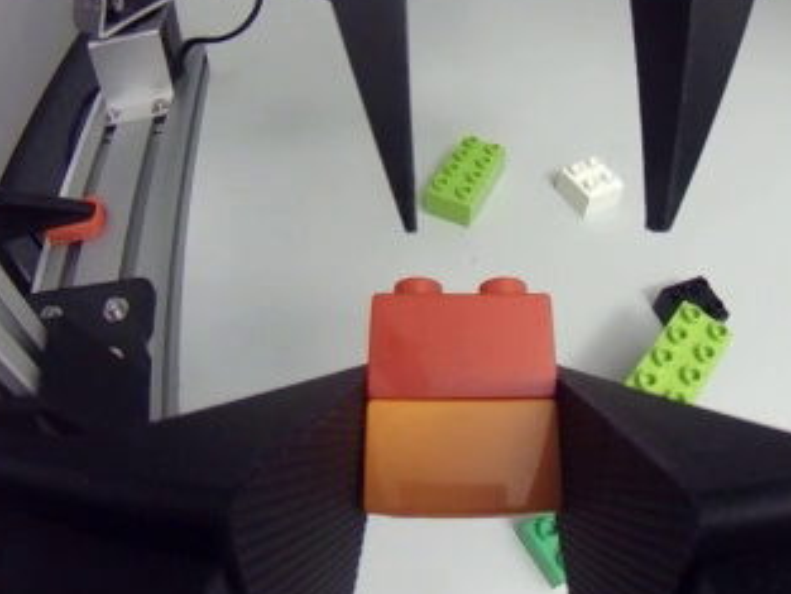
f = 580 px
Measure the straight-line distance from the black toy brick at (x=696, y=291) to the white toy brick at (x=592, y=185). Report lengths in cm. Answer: 10cm
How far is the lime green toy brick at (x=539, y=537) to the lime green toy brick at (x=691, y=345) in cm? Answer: 11cm
